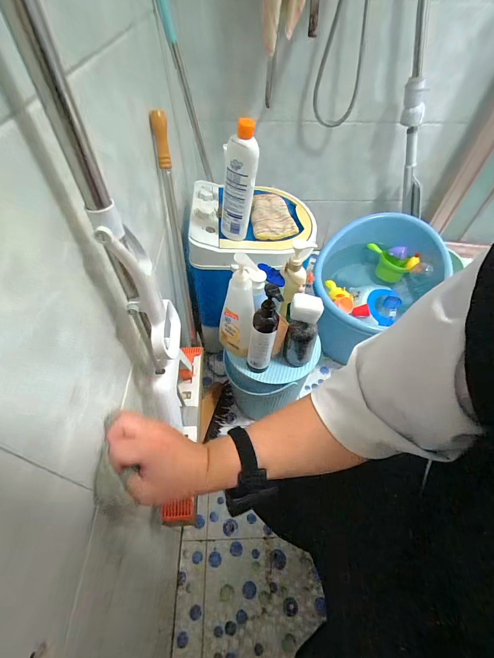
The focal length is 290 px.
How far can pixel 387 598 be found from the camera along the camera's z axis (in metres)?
0.387

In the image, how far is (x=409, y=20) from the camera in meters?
0.981

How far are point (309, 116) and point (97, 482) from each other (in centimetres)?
127.4

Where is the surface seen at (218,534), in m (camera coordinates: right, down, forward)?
(-0.074, 0.538, 0.772)

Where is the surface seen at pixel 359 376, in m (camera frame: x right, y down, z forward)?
(0.137, 0.058, 0.359)

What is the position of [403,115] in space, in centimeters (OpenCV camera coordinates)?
(54.3, -74.3, 102.5)

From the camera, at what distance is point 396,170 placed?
4.109 feet

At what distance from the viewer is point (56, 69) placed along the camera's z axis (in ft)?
0.639

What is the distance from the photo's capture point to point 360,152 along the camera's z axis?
116.8cm

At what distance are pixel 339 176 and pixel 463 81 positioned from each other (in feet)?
1.546

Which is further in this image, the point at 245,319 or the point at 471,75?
the point at 471,75

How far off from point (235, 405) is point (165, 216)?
0.627 metres

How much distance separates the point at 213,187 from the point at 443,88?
0.867 metres

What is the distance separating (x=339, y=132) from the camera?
1087mm

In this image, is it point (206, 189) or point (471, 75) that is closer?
point (206, 189)

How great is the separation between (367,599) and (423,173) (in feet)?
4.626

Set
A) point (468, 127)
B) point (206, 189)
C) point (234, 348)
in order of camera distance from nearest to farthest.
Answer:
point (234, 348) → point (206, 189) → point (468, 127)

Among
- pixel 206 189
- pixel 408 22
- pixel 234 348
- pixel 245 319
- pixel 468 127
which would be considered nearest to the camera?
pixel 245 319

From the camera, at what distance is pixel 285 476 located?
0.379m

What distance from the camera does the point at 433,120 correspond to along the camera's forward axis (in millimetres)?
1060

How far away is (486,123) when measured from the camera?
1085mm

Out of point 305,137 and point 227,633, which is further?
point 305,137

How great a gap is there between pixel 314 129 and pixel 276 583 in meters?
1.459
